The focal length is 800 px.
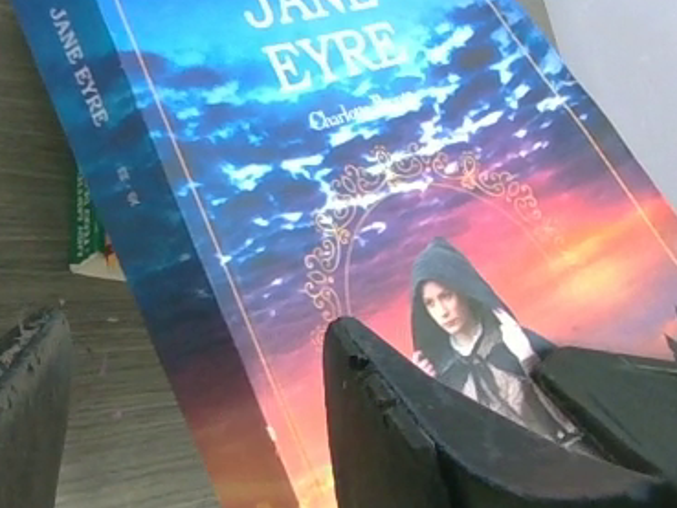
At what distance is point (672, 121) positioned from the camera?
0.596 metres

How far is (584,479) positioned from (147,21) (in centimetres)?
15.4

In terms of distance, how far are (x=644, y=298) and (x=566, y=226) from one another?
0.029 m

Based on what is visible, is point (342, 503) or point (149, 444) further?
point (149, 444)

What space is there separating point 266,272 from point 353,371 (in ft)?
0.248

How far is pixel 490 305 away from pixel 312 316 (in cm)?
5.4

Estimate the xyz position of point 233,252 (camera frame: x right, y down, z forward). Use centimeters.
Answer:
(-2.5, 0.0, 18.6)

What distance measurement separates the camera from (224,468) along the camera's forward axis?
18.8 cm

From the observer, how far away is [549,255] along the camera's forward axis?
0.237 m

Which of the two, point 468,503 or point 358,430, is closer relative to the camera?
point 468,503

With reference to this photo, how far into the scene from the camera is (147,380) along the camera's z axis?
0.984 feet

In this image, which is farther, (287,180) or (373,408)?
(287,180)

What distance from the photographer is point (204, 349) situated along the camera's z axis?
0.599 ft

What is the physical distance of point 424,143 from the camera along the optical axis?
0.766 feet

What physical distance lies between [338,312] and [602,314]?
8.0cm

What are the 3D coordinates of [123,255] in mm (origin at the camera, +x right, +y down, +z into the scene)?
(-53, 0, 189)

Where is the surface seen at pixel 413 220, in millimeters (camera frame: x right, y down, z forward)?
(19, -9, 221)

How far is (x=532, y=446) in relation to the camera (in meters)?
0.090

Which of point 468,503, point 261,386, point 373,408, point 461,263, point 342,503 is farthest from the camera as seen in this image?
point 461,263

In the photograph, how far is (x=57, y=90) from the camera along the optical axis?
190 mm

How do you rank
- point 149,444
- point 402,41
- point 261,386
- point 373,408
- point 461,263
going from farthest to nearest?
point 149,444, point 402,41, point 461,263, point 261,386, point 373,408

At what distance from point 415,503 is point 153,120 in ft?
0.405

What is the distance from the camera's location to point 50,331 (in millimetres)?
128
